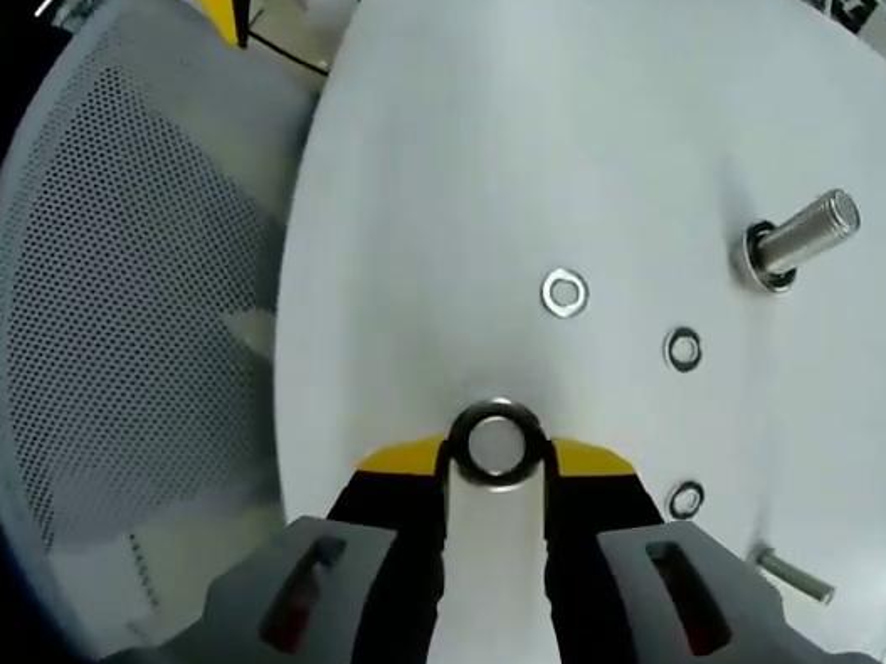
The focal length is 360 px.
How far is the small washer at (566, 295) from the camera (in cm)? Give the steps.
Real span ~ 1.9 cm
Edges: (547, 276), (580, 309)
Apparent span = sqrt((580 - 547)**2 + (309 - 276)**2) = 47 px
Depth = focal length * real span / apparent span = 360 * 1.9 / 47 = 14.6 cm
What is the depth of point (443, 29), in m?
0.188
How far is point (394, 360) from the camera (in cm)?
13.7
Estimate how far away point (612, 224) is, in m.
0.146
